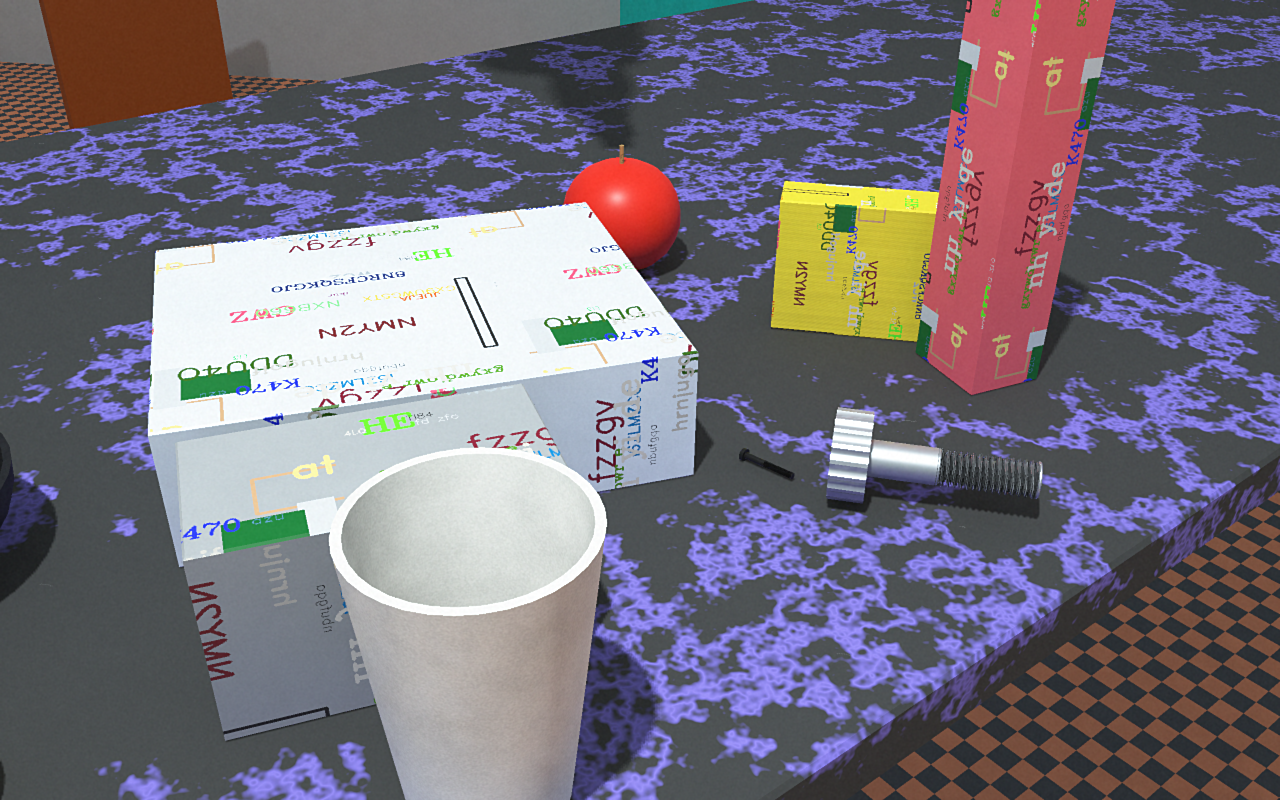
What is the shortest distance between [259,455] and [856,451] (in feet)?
0.751

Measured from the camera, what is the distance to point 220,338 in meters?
0.494

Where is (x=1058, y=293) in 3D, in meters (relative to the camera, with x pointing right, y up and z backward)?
(0.235, 0.060, -0.678)

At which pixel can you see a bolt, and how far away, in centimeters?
[764,463], 52.4 centimeters

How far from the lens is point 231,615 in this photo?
366mm

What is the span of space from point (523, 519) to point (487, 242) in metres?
0.249

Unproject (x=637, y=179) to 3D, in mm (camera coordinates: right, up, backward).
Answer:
(-1, 121, -661)

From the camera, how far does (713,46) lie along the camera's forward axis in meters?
1.112

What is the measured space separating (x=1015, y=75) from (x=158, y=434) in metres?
0.370

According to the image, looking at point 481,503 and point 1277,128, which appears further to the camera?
point 1277,128

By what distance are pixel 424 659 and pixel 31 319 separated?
443 mm

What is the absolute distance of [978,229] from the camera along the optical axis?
1.804 ft

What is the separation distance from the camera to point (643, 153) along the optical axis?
866 millimetres

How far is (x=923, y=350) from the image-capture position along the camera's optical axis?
0.609 metres

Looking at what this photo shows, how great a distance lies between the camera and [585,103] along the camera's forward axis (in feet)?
3.161

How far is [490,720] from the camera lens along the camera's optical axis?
12.50 inches

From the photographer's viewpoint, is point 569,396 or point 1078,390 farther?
point 1078,390

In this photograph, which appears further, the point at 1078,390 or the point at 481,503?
the point at 1078,390
